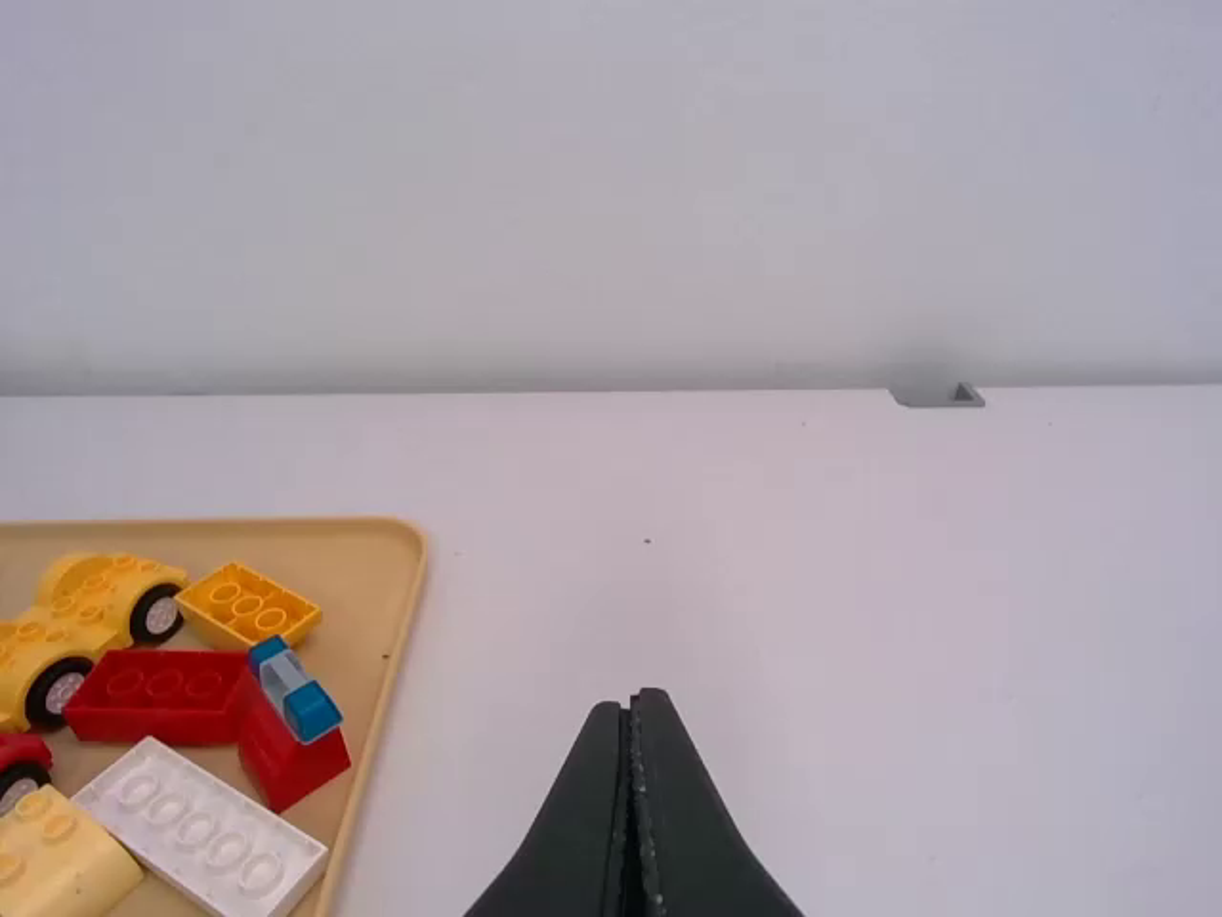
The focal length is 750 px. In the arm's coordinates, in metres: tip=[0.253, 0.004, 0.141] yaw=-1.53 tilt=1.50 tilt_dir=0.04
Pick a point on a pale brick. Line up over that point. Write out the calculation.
Pale brick: at (58, 870)
Spot straight below the gripper: below the image
Gap right in the image ≈ -0.186 m
Gap up in the image ≈ 0.078 m
Image right, in the arm's axes = (cos(yaw), sin(yaw)) = (cos(-1.53), sin(-1.53)) = (0.041, -0.999)
Image up, in the arm's axes = (-sin(yaw), cos(yaw)) = (0.999, 0.041)
Move = gap right · image right + gap up · image up = -0.186 · (0.041, -0.999) + 0.078 · (0.999, 0.041) = (0.070, 0.189) m
Goal = tip + move = (0.253, 0.004) + (0.070, 0.189) = (0.323, 0.193) m
Distance to move = √(0.070² + 0.189²) = 0.202 m
Lined up before the move (within 0.02 m)? 0.202 ≥ 0.02, so no
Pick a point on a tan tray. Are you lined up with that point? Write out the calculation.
Tan tray: at (363, 564)
Spot straight below the gripper: below the image
Gap right in the image ≈ -0.139 m
Gap up in the image ≈ 0.248 m
Image right, in the arm's axes = (cos(yaw), sin(yaw)) = (cos(-1.53), sin(-1.53)) = (0.041, -0.999)
Image up, in the arm's axes = (-sin(yaw), cos(yaw)) = (0.999, 0.041)
Move = gap right · image right + gap up · image up = -0.139 · (0.041, -0.999) + 0.248 · (0.999, 0.041) = (0.242, 0.149) m
Goal = tip + move = (0.253, 0.004) + (0.242, 0.149) = (0.495, 0.153) m
Distance to move = √(0.242² + 0.149²) = 0.284 m
Lined up (within 0.02 m)? 0.284 ≥ 0.02, so no
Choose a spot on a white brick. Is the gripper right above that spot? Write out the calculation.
White brick: at (201, 831)
Spot straight below the gripper: below the image
Gap right in the image ≈ -0.147 m
Gap up in the image ≈ 0.092 m
Image right, in the arm's axes = (cos(yaw), sin(yaw)) = (cos(-1.53), sin(-1.53)) = (0.041, -0.999)
Image up, in the arm's axes = (-sin(yaw), cos(yaw)) = (0.999, 0.041)
Move = gap right · image right + gap up · image up = -0.147 · (0.041, -0.999) + 0.092 · (0.999, 0.041) = (0.086, 0.151) m
Goal = tip + move = (0.253, 0.004) + (0.086, 0.151) = (0.339, 0.155) m
Distance to move = √(0.086² + 0.151²) = 0.174 m
Lined up (within 0.02 m)? 0.174 ≥ 0.02, so no
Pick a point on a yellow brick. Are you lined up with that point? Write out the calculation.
Yellow brick: at (249, 604)
Spot straight below the gripper: below the image
Gap right in the image ≈ -0.173 m
Gap up in the image ≈ 0.197 m
Image right, in the arm's axes = (cos(yaw), sin(yaw)) = (cos(-1.53), sin(-1.53)) = (0.041, -0.999)
Image up, in the arm's axes = (-sin(yaw), cos(yaw)) = (0.999, 0.041)
Move = gap right · image right + gap up · image up = -0.173 · (0.041, -0.999) + 0.197 · (0.999, 0.041) = (0.190, 0.181) m
Goal = tip + move = (0.253, 0.004) + (0.190, 0.181) = (0.443, 0.185) m
Distance to move = √(0.190² + 0.181²) = 0.262 m
Lined up (within 0.02 m)? 0.262 ≥ 0.02, so no
